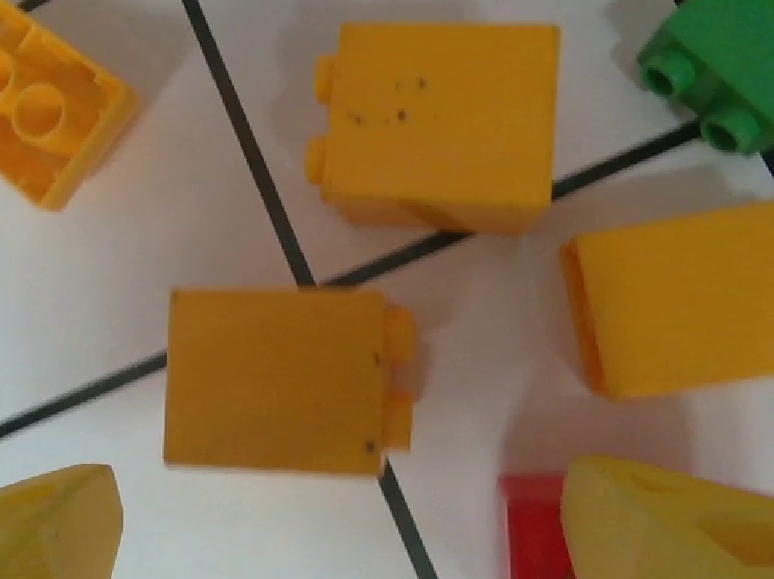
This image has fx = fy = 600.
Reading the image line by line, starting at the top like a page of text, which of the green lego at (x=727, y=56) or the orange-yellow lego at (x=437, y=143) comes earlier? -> the green lego
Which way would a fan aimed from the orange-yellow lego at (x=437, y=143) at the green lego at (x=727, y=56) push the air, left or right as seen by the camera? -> right
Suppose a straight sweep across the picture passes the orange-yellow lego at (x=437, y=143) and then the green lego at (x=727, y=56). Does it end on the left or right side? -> right
